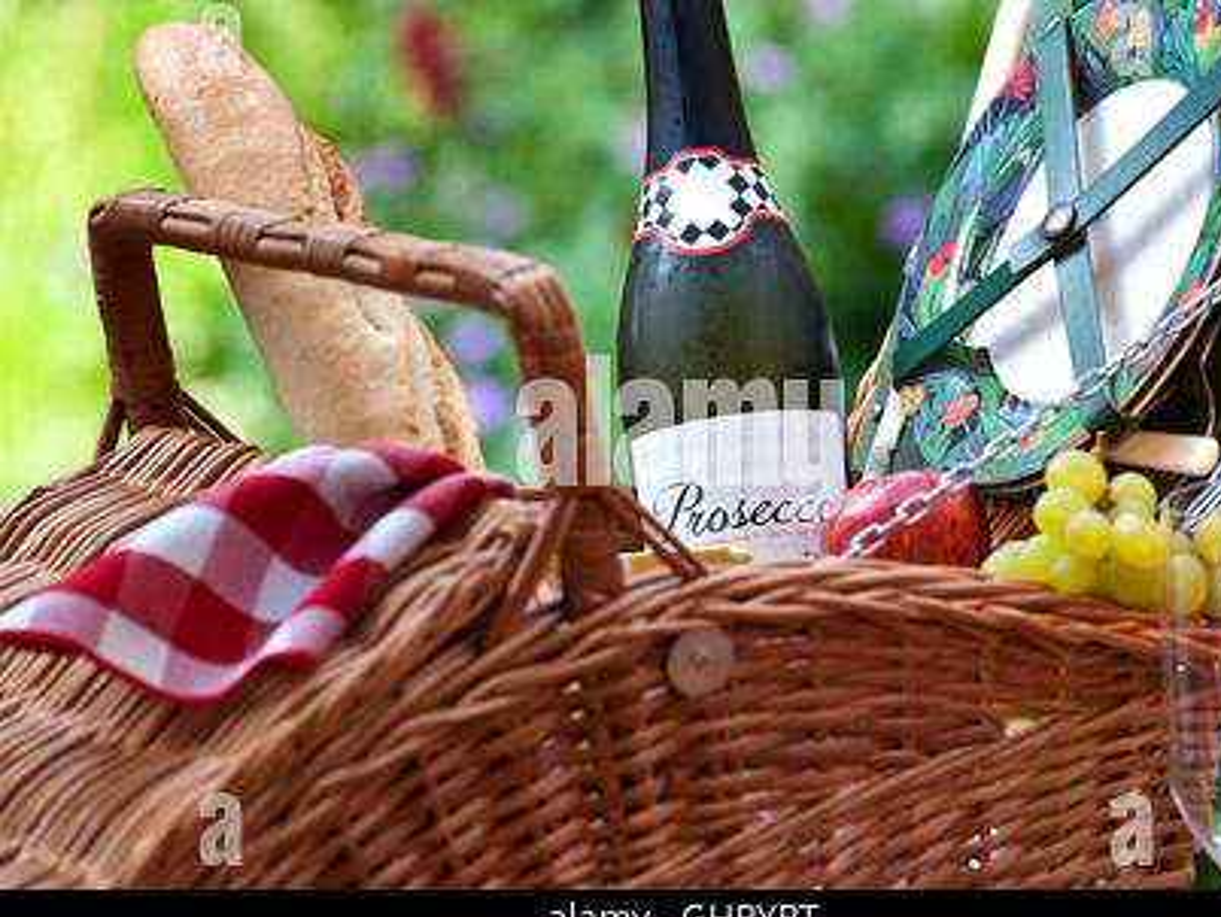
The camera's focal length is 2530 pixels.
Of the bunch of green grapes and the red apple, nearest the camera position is the bunch of green grapes.
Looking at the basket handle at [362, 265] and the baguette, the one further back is the baguette.
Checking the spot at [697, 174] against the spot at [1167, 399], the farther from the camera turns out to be the spot at [697, 174].
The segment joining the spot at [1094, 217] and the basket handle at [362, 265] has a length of 15 in.
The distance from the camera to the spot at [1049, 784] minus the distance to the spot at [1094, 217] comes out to -7 in.
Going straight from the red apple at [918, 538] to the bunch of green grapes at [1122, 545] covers 7 in.
